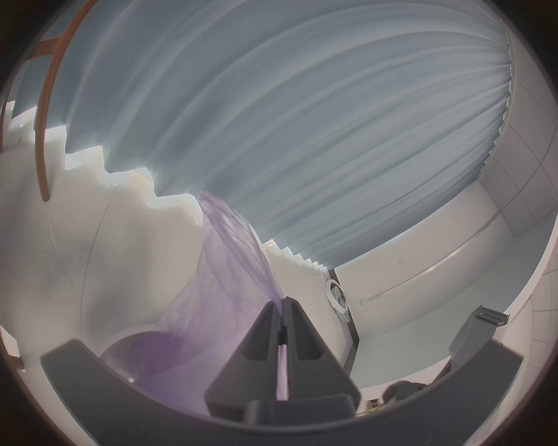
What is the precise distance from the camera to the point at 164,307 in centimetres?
33.2

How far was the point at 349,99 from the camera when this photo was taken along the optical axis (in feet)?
1.23

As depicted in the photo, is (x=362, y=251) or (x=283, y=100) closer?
(x=283, y=100)

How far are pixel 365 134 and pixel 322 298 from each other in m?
1.39

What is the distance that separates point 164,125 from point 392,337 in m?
2.37

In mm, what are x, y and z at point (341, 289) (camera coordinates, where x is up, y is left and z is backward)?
(-854, -803, -1778)

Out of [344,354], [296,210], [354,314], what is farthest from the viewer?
[354,314]

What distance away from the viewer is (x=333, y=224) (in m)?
1.01

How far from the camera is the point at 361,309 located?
5.383ft

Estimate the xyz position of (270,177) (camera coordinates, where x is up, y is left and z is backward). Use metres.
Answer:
(0.200, 0.039, -0.637)

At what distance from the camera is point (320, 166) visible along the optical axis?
58.9cm

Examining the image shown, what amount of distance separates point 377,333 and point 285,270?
1.59 meters

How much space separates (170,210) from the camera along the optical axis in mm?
509

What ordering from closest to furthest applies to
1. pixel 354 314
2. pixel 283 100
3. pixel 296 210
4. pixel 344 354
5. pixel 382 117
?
pixel 283 100 < pixel 382 117 < pixel 296 210 < pixel 344 354 < pixel 354 314

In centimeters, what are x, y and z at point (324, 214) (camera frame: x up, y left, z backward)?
(5.7, -28.2, -90.9)

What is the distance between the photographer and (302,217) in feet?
2.67

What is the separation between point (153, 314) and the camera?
29.2 centimetres

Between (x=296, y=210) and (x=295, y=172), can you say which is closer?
(x=295, y=172)

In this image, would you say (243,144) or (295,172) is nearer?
(243,144)

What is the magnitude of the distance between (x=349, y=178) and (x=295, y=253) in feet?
2.52

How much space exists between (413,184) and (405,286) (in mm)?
1355

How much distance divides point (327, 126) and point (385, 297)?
2.05 metres

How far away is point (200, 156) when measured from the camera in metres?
0.40
